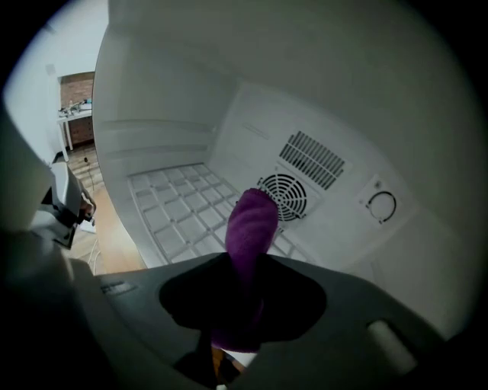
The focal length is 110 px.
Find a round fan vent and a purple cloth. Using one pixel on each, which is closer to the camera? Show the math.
Round fan vent: pixel (287, 193), depth ≈ 16.7 cm
Purple cloth: pixel (251, 225), depth ≈ 10.6 cm
Compare the depths: 10.6 < 16.7
Closer: purple cloth
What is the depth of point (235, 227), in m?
0.107
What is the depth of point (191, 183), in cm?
19.2
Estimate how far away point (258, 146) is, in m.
0.185
